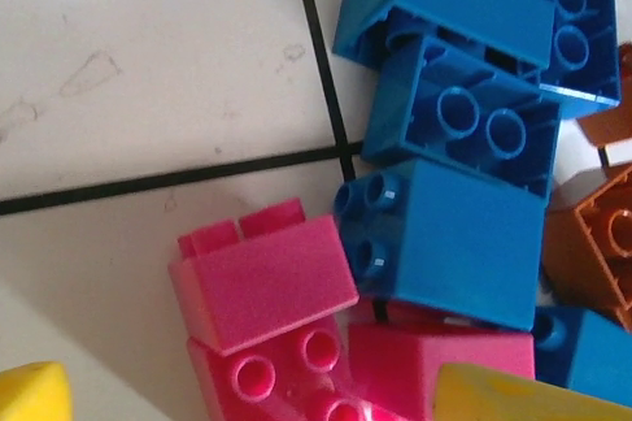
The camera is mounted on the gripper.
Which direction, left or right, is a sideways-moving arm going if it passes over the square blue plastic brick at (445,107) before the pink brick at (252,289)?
Left.
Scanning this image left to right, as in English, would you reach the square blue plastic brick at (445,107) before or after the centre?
After.
